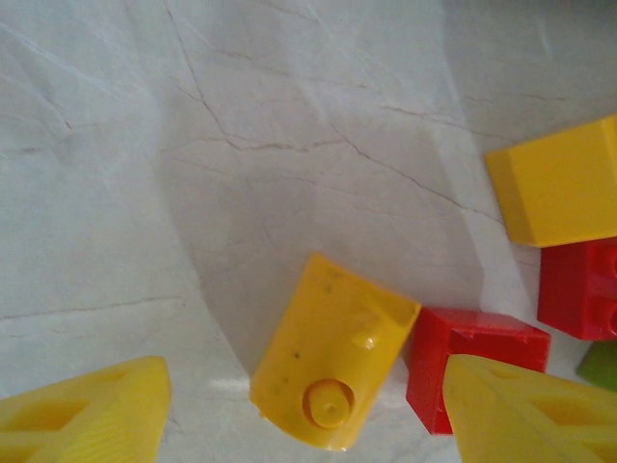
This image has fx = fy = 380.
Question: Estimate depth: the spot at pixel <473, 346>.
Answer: Roughly 0.104 metres.

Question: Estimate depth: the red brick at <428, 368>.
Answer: Roughly 0.111 metres.

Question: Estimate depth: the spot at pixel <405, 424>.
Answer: Roughly 0.129 metres.

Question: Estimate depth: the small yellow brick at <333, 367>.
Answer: Roughly 0.094 metres.

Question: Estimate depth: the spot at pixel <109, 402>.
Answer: Roughly 0.068 metres.

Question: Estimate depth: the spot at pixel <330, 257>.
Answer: Roughly 0.121 metres.

